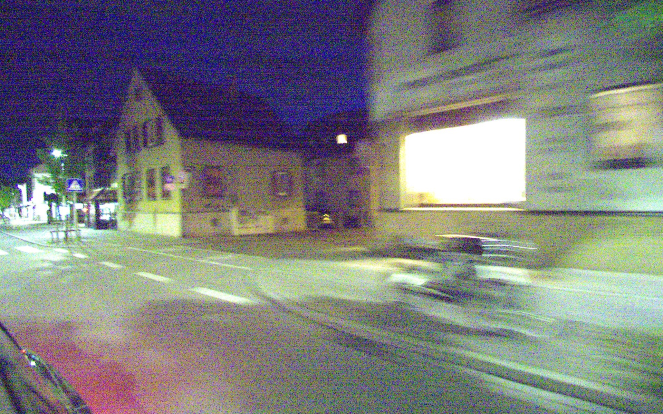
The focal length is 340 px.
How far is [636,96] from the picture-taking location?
6.29 meters

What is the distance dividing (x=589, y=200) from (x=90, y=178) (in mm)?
51073

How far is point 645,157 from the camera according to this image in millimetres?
6174

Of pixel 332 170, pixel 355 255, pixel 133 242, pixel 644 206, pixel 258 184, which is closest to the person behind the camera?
pixel 644 206

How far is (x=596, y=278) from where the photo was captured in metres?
5.83

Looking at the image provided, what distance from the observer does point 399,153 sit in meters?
9.20

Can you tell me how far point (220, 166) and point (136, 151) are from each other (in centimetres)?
598

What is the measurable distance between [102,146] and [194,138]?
2800 centimetres

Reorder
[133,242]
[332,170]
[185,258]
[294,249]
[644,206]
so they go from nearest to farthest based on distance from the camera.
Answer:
1. [644,206]
2. [185,258]
3. [294,249]
4. [133,242]
5. [332,170]

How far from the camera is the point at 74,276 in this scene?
26.6 feet

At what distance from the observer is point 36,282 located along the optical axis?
7474 mm

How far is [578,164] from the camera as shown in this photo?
6.65 metres

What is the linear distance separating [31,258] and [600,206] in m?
16.1

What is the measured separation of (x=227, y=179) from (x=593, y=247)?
16.8 metres

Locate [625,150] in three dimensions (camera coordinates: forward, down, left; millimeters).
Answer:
(6443, -1003, -5599)

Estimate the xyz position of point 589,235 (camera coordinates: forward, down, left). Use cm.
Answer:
(656, 56, -502)

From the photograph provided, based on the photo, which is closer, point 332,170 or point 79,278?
point 79,278

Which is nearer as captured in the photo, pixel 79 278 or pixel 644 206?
pixel 644 206

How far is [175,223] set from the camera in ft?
57.9

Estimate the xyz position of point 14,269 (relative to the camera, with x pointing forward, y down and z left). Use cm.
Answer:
(934, 167, 845)

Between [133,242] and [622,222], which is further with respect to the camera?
[133,242]

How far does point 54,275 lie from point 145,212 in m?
12.5

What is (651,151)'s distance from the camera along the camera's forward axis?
6.22 meters
